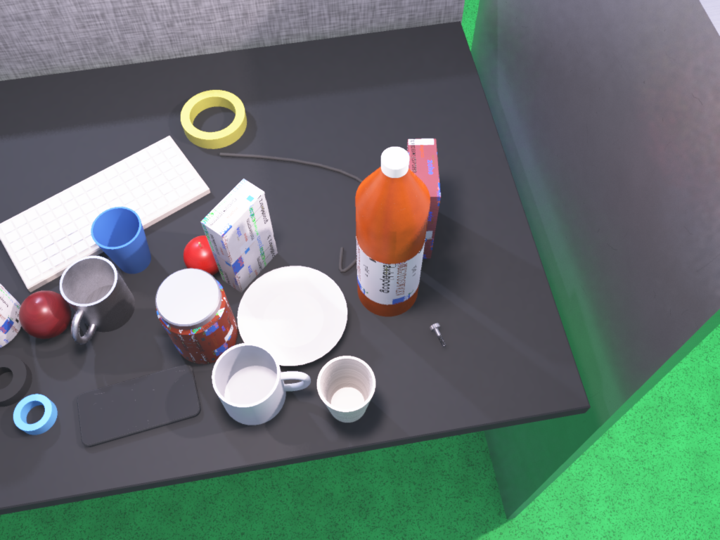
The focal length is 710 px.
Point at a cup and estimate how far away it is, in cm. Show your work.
Position in the image: (119, 233)
Opposite edges: (101, 213), (150, 261)
Size in pixels = √((150 - 101)² + (261 - 213)²) = 69 px
Real size ≈ 9.8 cm
Depth = focal length · real size / size in pixels = 710 · 9.8 / 69 = 100.8 cm
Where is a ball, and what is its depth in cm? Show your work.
Position in the image: (45, 314)
Opposite edges: (27, 297), (62, 332)
Size in pixels = √((62 - 27)² + (332 - 297)²) = 49 px
Real size ≈ 6.5 cm
Depth = focal length · real size / size in pixels = 710 · 6.5 / 49 = 94.2 cm
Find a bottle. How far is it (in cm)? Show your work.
Position in the image: (390, 235)
Opposite edges: (356, 232), (425, 232)
Size in pixels = 425 - 356 = 69 px
Real size ≈ 8.2 cm
Depth = focal length · real size / size in pixels = 710 · 8.2 / 69 = 84.4 cm
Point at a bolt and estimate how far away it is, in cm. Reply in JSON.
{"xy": [436, 330], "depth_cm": 99.8}
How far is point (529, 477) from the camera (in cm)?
144.1
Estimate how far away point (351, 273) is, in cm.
105.4
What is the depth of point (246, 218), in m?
0.929
